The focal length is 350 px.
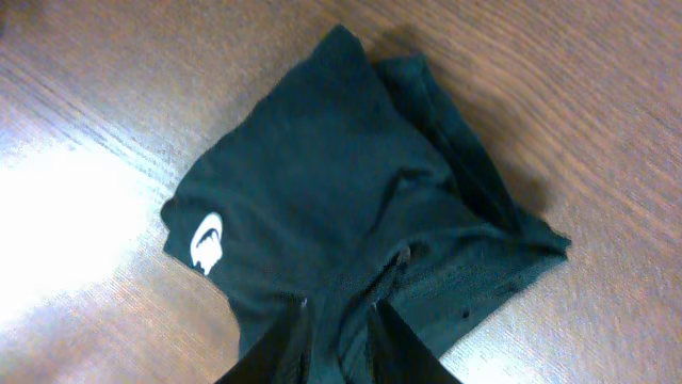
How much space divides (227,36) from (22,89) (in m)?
0.168

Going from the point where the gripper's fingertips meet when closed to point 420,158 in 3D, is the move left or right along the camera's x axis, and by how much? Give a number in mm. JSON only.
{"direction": "right", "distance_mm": 37}

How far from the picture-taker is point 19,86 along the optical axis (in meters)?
0.256

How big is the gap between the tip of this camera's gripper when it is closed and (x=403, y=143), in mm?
87

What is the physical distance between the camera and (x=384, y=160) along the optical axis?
0.157 metres

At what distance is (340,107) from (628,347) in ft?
0.679

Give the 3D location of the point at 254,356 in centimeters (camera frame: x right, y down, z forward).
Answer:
(-1.5, 3.0, 6.2)

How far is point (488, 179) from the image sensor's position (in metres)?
0.167

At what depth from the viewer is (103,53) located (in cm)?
24.0

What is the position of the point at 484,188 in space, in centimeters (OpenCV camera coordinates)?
(7.0, -0.1, 16.5)

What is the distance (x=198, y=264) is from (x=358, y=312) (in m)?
0.096

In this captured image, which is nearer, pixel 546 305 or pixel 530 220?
pixel 530 220

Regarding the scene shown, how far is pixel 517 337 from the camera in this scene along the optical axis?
0.202 metres

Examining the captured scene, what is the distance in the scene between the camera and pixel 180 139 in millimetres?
234

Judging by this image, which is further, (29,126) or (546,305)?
(29,126)

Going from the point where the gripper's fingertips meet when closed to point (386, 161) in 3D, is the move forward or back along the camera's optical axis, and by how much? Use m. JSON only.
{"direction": "forward", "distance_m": 0.063}

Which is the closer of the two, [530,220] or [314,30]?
[530,220]

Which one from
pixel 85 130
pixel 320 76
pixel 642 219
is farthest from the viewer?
pixel 85 130

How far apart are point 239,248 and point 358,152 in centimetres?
8.7

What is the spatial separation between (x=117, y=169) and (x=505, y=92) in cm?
26.0

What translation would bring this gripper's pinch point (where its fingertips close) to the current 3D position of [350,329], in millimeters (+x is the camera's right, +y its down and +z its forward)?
(7, 41, 94)

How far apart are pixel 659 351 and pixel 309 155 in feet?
0.716

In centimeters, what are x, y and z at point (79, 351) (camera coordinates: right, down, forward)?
(-20.1, 12.5, 26.7)

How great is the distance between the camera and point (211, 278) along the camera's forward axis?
0.202 metres

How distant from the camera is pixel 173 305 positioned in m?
0.246

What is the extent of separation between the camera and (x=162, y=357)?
25.2 centimetres

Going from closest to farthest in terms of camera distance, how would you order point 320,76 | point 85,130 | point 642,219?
point 320,76 → point 642,219 → point 85,130
